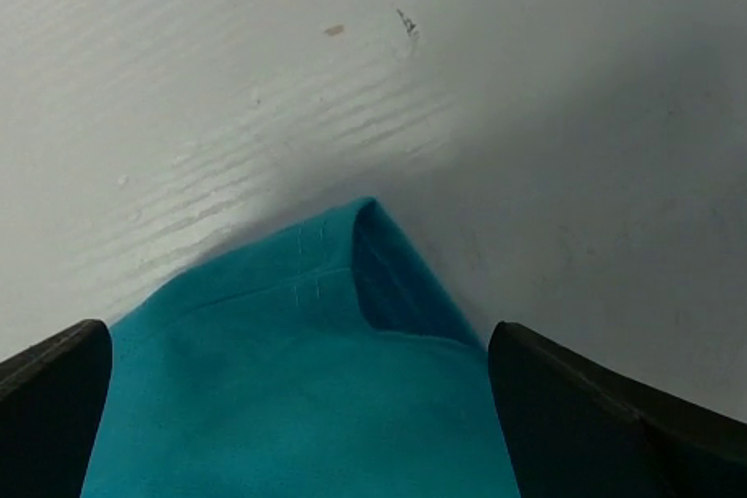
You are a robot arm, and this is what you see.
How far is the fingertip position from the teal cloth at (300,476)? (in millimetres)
About 51 mm.
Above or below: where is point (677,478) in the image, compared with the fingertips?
Below.
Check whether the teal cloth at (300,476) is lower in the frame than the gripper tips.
Yes.
